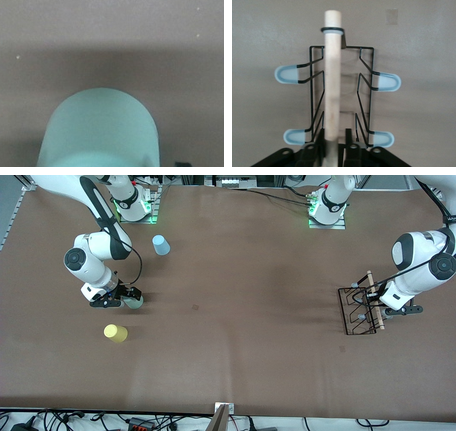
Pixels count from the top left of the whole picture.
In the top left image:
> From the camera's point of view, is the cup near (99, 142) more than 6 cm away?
Yes.
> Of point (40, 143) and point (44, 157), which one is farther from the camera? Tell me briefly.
It would be point (40, 143).
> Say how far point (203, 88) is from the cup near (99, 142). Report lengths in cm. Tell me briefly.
That's roughly 9.2 cm.
